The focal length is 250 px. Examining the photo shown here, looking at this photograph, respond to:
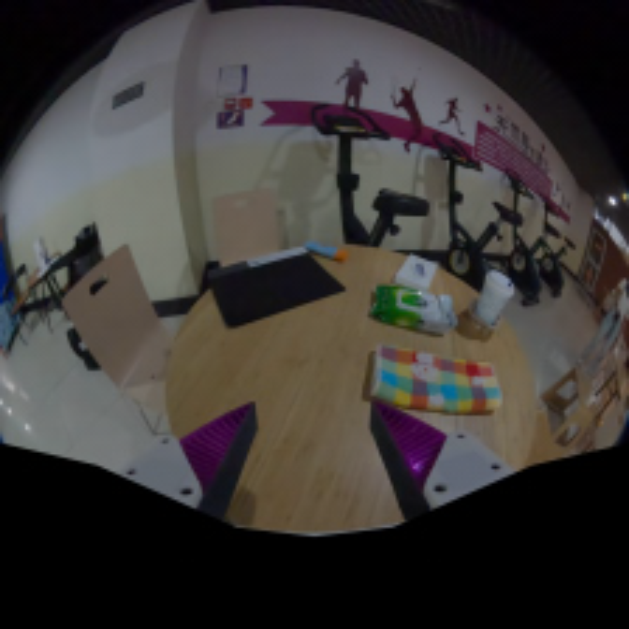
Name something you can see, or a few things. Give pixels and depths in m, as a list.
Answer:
- white cup (495, 299): 0.488 m
- round wooden table (296, 366): 0.455 m
- green-and-white packet (414, 293): 0.591 m
- folded checked towel (436, 383): 0.416 m

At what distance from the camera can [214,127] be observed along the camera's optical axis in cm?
130.1

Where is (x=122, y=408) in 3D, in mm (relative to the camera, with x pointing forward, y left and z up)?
(1028, 1152, -568)

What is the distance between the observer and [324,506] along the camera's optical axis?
0.867 feet

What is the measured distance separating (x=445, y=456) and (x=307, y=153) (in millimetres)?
2062

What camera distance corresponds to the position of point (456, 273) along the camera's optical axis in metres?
1.97

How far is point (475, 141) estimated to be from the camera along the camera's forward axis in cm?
173.7

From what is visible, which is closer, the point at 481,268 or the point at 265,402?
the point at 265,402

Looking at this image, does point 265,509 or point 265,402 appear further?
point 265,402

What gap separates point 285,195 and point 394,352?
1.78 meters

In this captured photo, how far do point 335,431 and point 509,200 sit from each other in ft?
12.45

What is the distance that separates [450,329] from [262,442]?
1.559 feet

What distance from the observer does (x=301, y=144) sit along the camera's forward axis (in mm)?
1589

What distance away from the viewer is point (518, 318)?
2.01 metres

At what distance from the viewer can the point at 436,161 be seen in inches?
74.08

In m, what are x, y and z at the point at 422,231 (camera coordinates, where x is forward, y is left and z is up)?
(2.400, -1.176, 0.894)

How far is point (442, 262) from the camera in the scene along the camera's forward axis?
261.9 cm

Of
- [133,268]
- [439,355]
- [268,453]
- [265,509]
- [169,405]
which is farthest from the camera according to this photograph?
[133,268]
